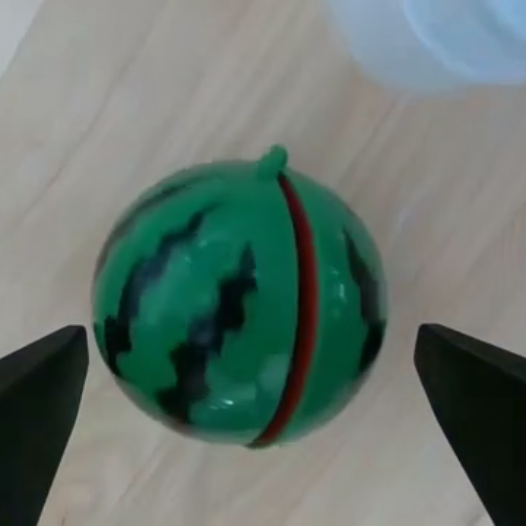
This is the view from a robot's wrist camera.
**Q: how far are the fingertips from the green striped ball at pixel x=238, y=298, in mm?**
Close to 26 millimetres.

